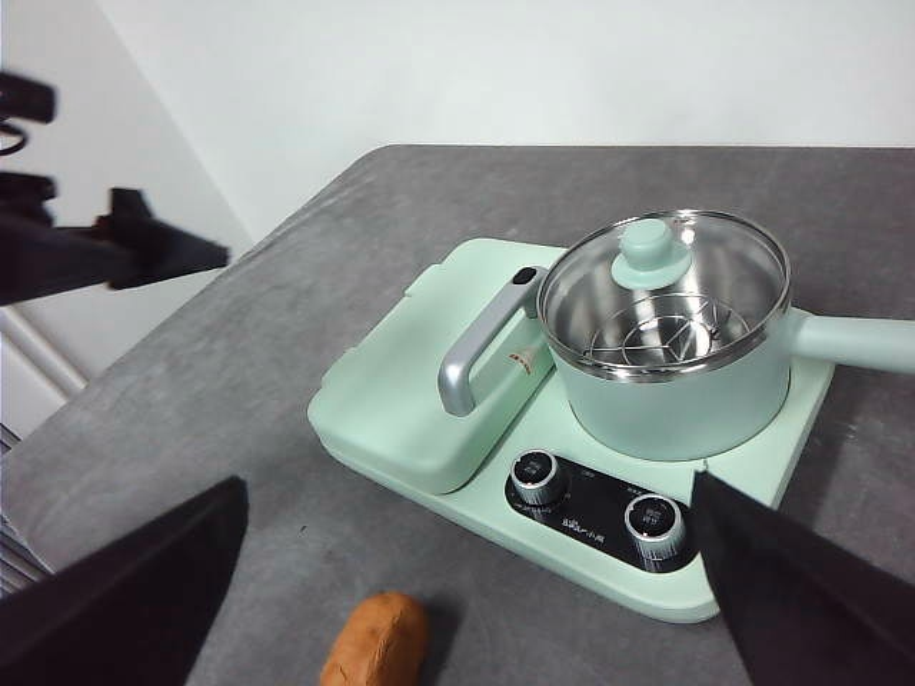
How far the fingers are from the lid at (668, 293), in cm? roughly 32.9 centimetres
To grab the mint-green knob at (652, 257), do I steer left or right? right
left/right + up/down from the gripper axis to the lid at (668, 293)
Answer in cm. 12.9 centimetres to the right; 5.1 centimetres down
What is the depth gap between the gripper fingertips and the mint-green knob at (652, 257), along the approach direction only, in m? roughly 0.284 metres
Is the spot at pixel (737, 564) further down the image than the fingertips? yes
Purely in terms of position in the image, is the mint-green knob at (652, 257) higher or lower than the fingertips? higher
